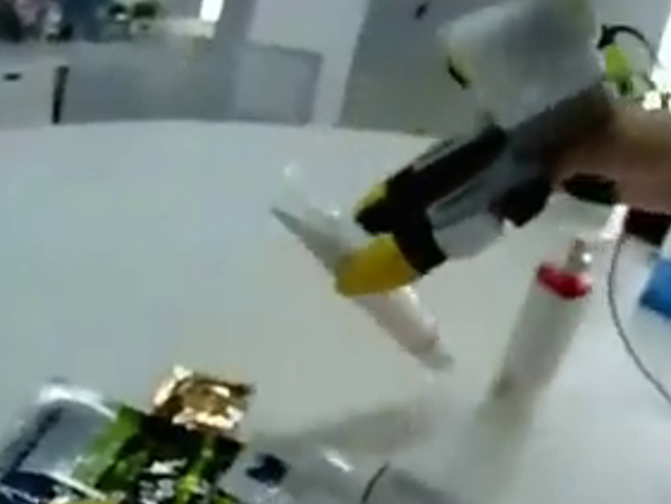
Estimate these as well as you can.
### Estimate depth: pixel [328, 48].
About 279.8 cm

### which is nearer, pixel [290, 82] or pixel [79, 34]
Pixel [290, 82]

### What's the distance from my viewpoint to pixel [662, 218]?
About 94.6 cm

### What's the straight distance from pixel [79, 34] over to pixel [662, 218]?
About 385.6 cm

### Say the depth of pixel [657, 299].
About 60.9 cm

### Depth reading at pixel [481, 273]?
About 62.5 cm

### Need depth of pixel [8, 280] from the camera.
About 41.7 cm

